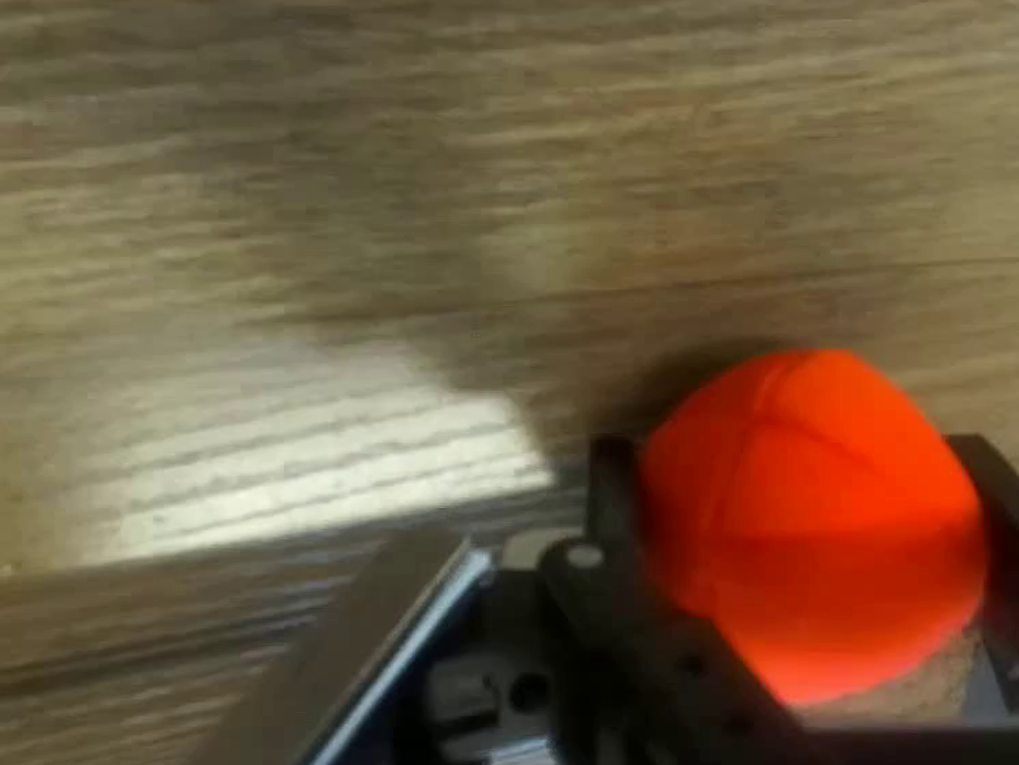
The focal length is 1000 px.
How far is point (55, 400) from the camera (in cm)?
13.2
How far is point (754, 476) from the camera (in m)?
0.14
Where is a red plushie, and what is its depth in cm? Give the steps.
Position in the image: (818, 525)
Endpoints: (694, 391), (930, 658)
Size in the image = sqrt((930 - 694)^2 + (658 - 391)^2) = 356 px
True size ≈ 5.0 cm
Depth = focal length * true size / size in the image = 1000 * 5.0 / 356 = 14.0 cm
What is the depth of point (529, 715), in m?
0.12
